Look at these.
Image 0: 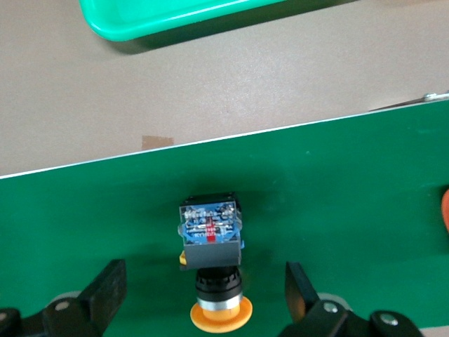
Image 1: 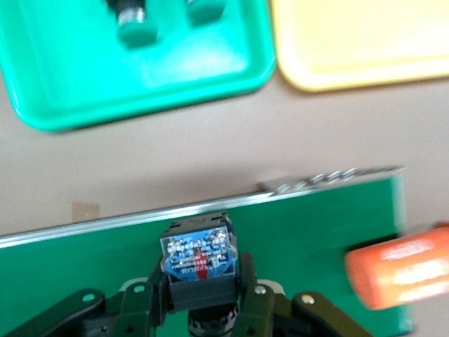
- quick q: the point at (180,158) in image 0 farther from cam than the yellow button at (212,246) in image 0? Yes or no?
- Yes
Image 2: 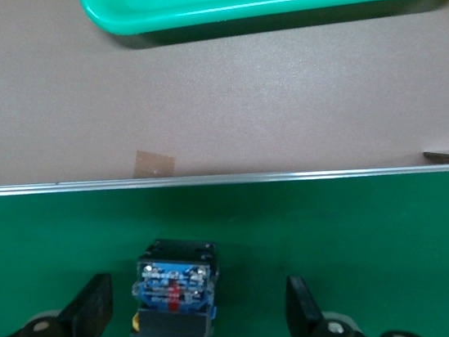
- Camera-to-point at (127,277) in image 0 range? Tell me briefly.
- 18.7 centimeters, roughly.
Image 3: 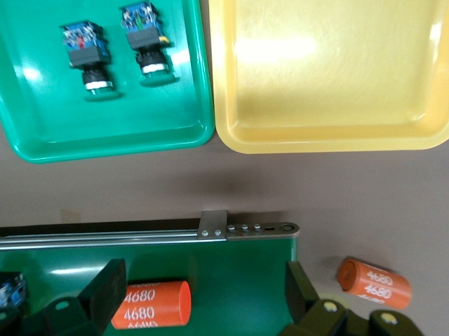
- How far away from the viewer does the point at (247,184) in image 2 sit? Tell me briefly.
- 15.9 centimeters, roughly.
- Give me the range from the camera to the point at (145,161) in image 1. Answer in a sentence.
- It's 28.8 centimeters away.
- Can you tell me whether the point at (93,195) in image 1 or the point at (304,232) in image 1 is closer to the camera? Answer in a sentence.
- I'd say the point at (304,232) in image 1.
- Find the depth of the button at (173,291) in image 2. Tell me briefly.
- Depth: 14.0 centimeters.
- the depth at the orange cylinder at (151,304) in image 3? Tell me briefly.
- 30.5 centimeters, roughly.
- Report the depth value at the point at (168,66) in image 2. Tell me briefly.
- Maybe 22.3 centimeters.
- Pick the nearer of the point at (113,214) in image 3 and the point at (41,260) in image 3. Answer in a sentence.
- It looks like the point at (41,260) in image 3 is nearer.
